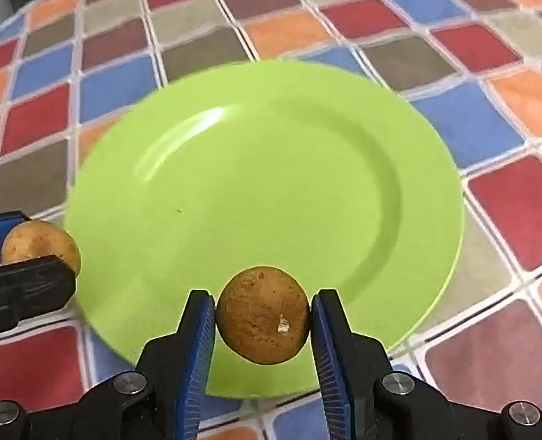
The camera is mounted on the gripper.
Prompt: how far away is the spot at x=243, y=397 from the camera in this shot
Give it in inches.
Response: 6.6 inches.

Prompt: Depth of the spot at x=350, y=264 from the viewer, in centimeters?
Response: 21.6 centimeters.

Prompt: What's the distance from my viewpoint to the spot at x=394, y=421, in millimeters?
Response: 74 millimeters.

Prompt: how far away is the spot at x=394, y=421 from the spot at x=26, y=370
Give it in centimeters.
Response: 20.4 centimeters.

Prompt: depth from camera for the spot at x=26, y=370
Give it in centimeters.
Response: 19.8 centimeters.

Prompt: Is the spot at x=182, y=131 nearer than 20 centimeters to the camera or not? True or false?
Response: False.

